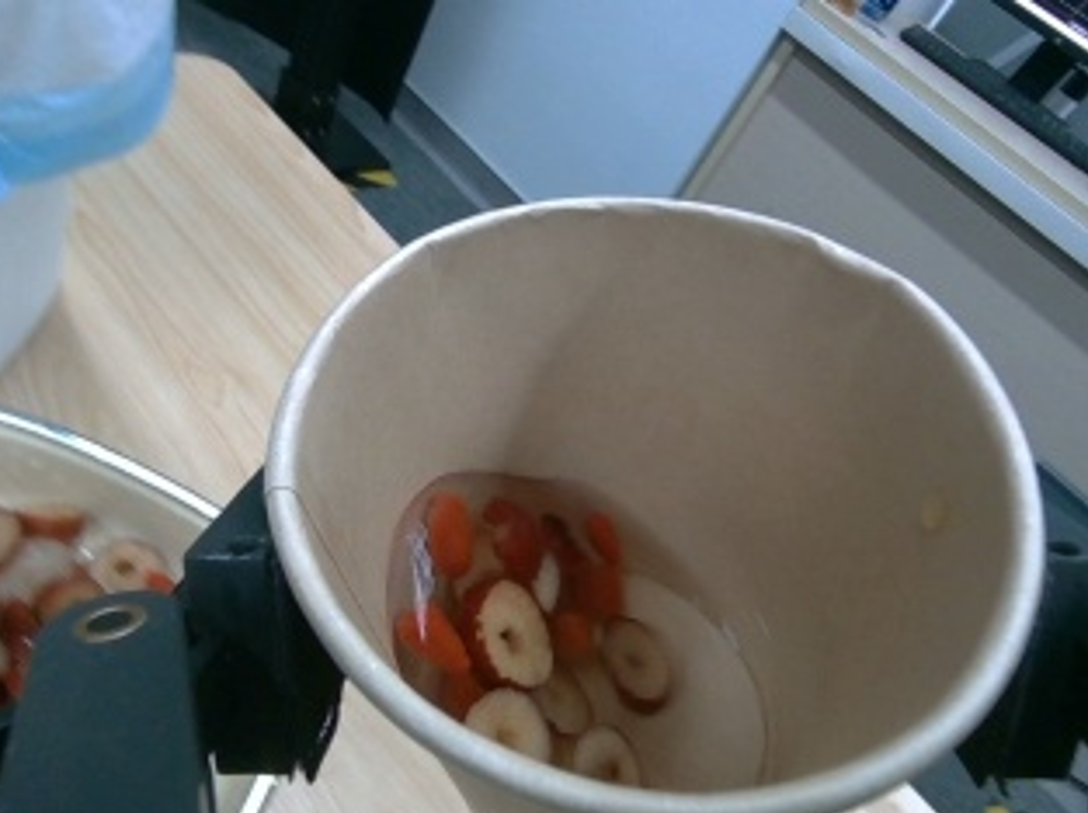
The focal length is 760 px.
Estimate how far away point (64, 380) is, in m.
0.355
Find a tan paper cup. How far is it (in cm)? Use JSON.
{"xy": [655, 352], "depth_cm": 12.3}
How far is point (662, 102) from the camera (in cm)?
146.2
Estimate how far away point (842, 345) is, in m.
0.096
